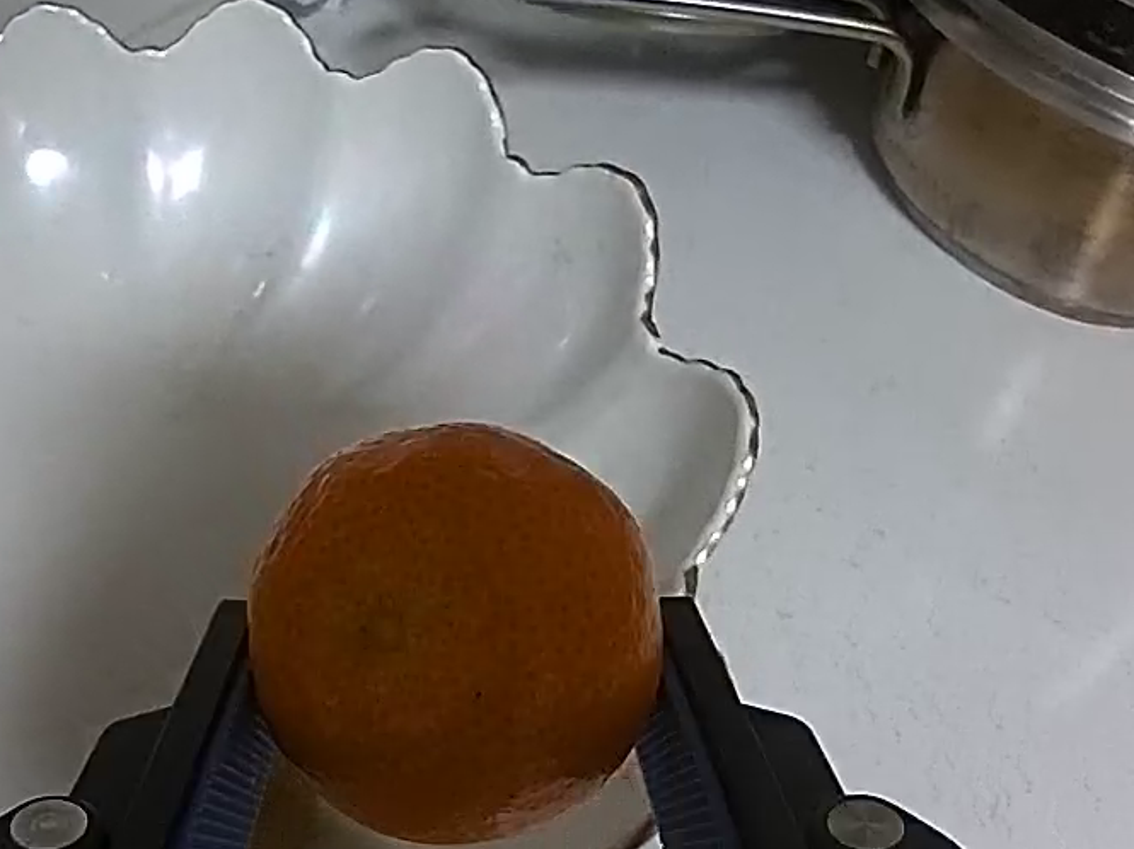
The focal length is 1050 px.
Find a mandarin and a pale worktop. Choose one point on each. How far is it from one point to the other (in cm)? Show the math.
Mandarin: pixel (451, 628), depth ≈ 9.2 cm
Pale worktop: pixel (1035, 531), depth ≈ 24.6 cm
Gap across the image ≈ 15.7 cm
Depth gap = 24.6 - 9.2 = 15.4 cm
Distance = sqrt(gap across the image^2 + depth gap^2) = sqrt(15.7^2 + 15.4^2) = 22.0 cm
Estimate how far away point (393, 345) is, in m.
0.262
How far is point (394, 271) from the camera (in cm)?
26.6
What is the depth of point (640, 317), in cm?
21.2
